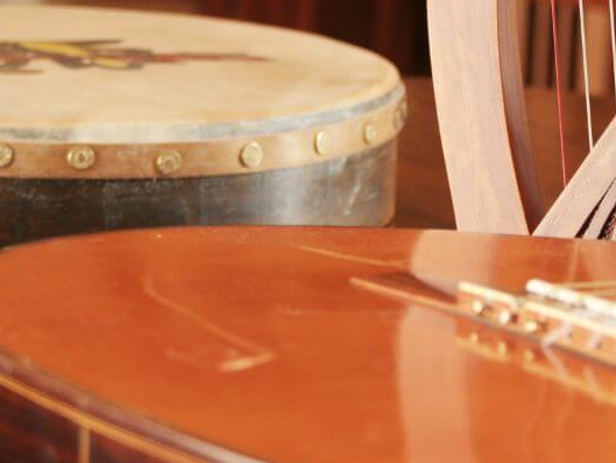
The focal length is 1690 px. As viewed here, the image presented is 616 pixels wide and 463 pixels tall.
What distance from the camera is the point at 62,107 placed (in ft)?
4.70

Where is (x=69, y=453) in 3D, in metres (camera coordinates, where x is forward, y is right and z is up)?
(0.69, -0.10, -0.09)

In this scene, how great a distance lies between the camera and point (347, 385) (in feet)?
2.32

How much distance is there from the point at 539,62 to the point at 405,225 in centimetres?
194

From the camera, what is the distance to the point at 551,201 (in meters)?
1.72

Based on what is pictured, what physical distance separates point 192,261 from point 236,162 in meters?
0.55

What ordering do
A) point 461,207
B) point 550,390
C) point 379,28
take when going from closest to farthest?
point 550,390, point 461,207, point 379,28

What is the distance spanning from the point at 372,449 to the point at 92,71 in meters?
1.02

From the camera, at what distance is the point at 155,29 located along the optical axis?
6.17 ft

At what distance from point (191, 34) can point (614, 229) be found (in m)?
0.85

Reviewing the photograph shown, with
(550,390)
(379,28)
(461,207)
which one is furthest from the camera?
(379,28)

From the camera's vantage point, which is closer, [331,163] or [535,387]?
[535,387]

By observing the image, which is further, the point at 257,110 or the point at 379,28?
the point at 379,28

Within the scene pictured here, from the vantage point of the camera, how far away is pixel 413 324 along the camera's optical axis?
2.62 feet

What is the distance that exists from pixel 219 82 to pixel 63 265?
2.40ft

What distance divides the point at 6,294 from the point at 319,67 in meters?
0.90

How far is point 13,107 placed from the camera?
1.44m

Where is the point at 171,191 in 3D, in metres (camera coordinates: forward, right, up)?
(1.41, -0.11, 0.03)

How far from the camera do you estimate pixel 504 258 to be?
0.93 meters

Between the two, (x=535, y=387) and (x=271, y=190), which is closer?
(x=535, y=387)

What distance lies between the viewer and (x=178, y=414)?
2.16 ft

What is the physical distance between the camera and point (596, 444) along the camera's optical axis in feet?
2.14

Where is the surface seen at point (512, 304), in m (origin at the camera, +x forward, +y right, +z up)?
(0.81, 0.10, -0.04)
